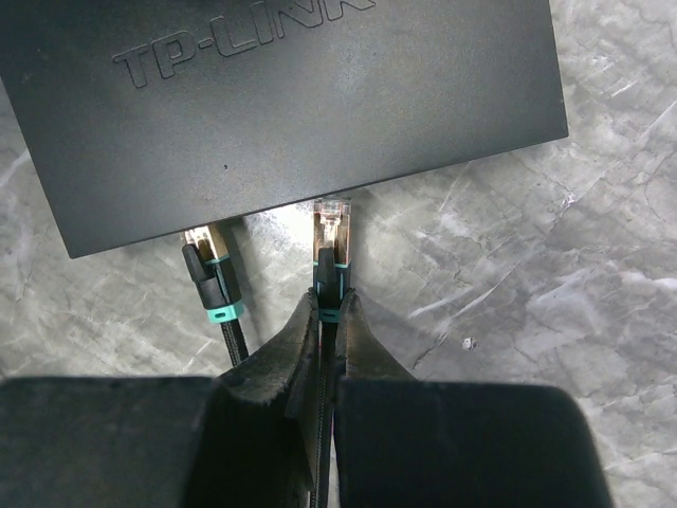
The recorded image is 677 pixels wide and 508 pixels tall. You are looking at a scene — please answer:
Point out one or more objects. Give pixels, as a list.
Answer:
- clear plug (330, 227)

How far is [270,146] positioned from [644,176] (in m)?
0.113

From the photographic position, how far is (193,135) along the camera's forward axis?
4.81 inches

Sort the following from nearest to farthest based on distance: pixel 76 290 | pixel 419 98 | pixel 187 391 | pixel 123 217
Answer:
pixel 187 391 < pixel 419 98 < pixel 123 217 < pixel 76 290

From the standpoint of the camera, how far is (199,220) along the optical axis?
0.421 feet

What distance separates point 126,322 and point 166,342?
0.019 meters

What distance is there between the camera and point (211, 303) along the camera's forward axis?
5.70 inches

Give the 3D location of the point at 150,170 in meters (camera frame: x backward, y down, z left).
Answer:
(-0.127, -0.025, 0.060)

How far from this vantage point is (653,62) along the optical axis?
119mm

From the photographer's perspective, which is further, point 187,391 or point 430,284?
point 430,284

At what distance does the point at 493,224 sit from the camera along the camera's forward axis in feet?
0.450

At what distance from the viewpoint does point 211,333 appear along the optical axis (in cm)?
16.6

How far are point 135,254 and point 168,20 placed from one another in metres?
0.089

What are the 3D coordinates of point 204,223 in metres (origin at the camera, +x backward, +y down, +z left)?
(-0.129, -0.009, 0.044)

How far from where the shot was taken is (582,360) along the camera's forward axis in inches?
5.58

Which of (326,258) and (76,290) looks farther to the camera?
(76,290)

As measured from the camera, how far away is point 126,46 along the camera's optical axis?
4.70 inches

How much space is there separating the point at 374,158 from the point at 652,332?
0.109 meters
